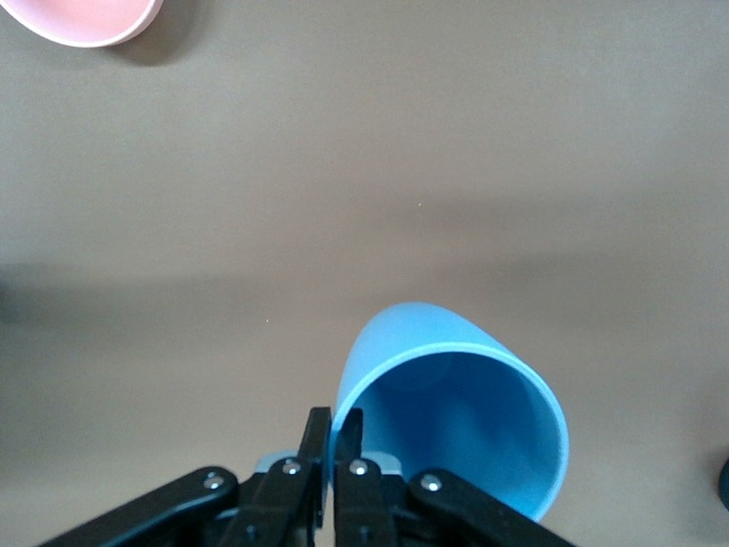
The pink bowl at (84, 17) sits 359 mm from the camera.
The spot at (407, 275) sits 468 mm from the camera.
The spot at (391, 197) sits 441 mm from the camera.
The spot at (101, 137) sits 409 mm from the camera.
